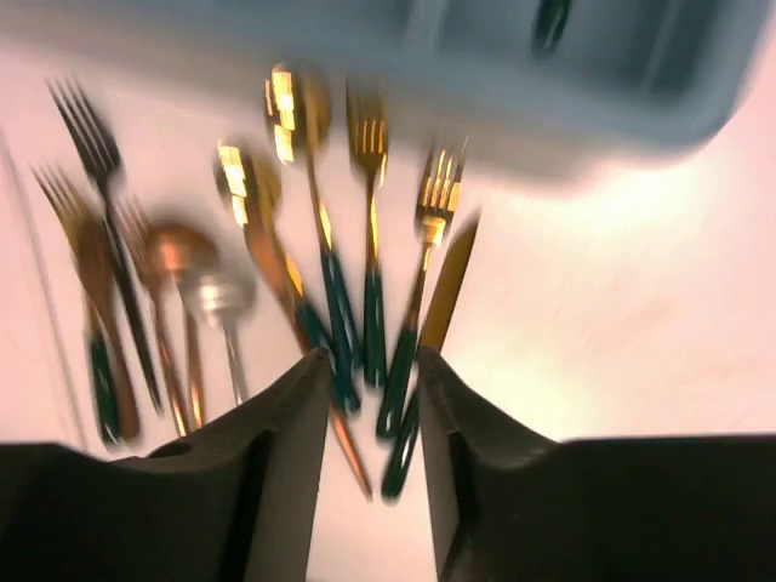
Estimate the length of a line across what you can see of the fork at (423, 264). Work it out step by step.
Actual size ≈ 19.4 cm
Edges: (389, 439), (448, 144)
Apparent size = √((448 - 389)² + (439 - 144)²) = 301 px
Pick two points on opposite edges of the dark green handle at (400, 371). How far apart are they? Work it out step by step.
Actual size ≈ 7.7 cm
Edges: (384, 439), (411, 329)
Apparent size = √((411 - 384)² + (439 - 329)²) = 113 px
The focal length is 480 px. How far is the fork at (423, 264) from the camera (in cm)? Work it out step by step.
Depth = focal length · actual size / apparent size = 480 · 19.4 / 301 = 30.9 cm
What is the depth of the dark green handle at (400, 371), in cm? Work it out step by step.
Depth = focal length · actual size / apparent size = 480 · 7.7 / 113 = 32.7 cm
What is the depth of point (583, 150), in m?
0.28
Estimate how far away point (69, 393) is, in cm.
34.0
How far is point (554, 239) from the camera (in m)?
0.29
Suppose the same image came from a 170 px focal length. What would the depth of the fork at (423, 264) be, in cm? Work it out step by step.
Depth = focal length · actual size / apparent size = 170 · 19.4 / 301 = 11.0 cm
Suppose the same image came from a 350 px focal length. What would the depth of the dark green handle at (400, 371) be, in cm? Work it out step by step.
Depth = focal length · actual size / apparent size = 350 · 7.7 / 113 = 23.8 cm
